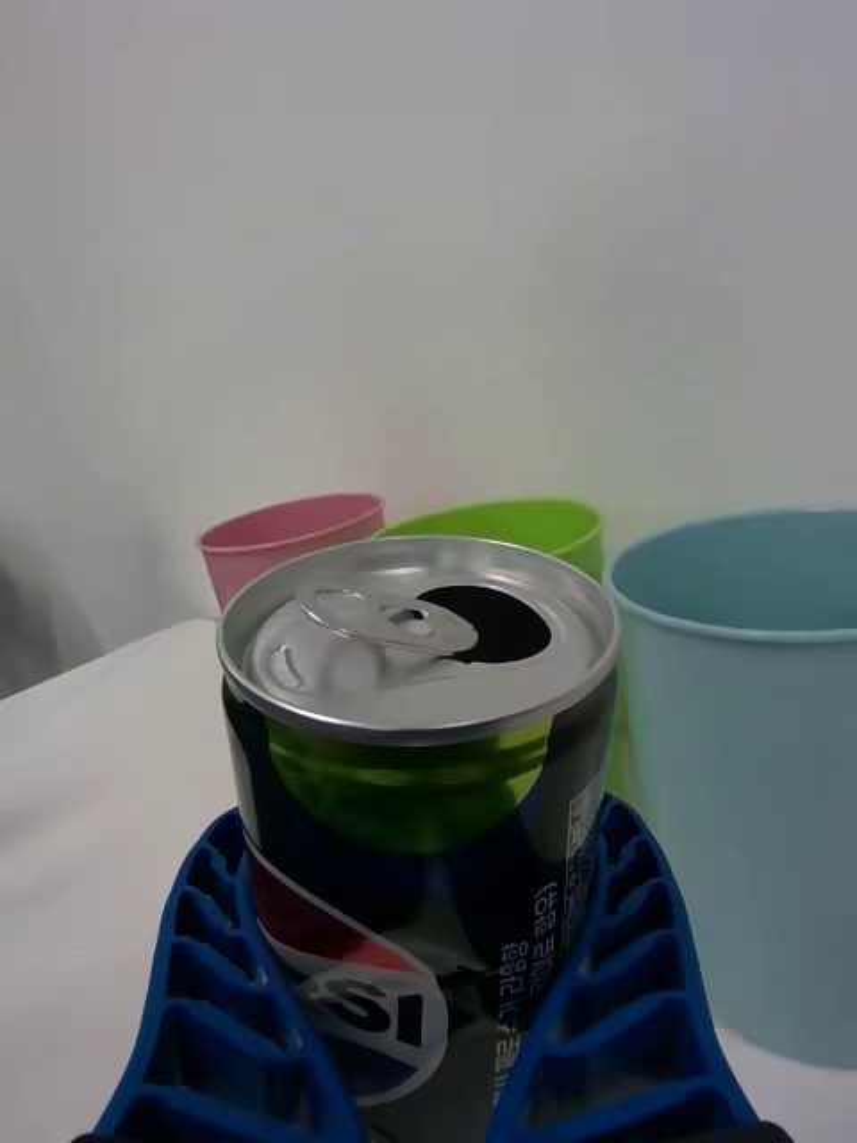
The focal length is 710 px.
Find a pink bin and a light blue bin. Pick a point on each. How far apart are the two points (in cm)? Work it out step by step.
Pink bin: at (232, 554), depth ~ 55.3 cm
Light blue bin: at (741, 668), depth ~ 26.9 cm
Gap across the image ~ 27.7 cm
Depth gap = 55.3 - 26.9 = 28.4 cm
Total distance = sqrt(gap across the image**2 + depth gap**2) = sqrt(27.7**2 + 28.4**2) = 39.7 cm
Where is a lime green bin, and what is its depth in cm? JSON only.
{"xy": [549, 533], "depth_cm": 50.3}
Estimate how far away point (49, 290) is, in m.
1.032
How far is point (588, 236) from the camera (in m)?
0.475
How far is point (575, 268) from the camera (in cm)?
48.9
